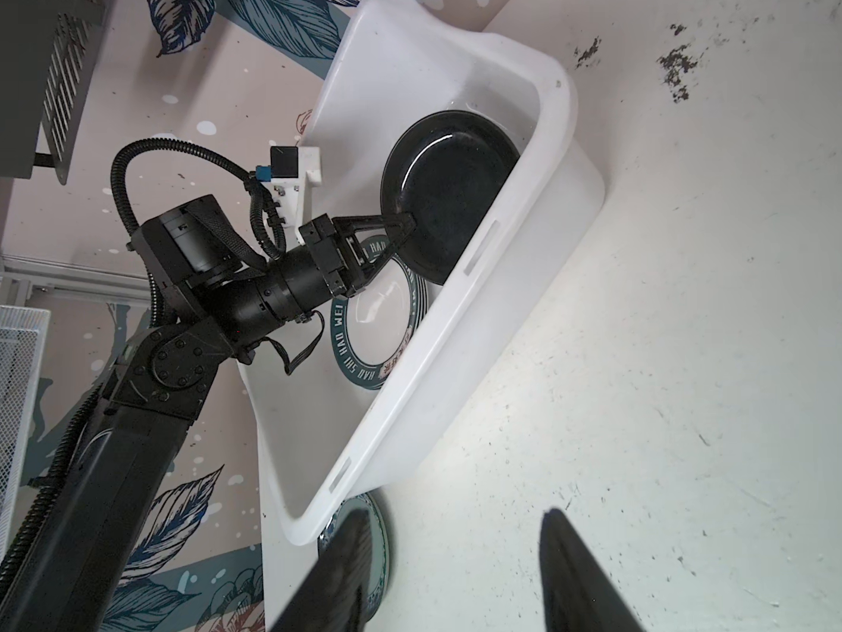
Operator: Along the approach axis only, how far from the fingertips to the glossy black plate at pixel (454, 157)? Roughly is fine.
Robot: Still 35 cm.
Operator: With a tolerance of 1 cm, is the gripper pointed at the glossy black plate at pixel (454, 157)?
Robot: No.
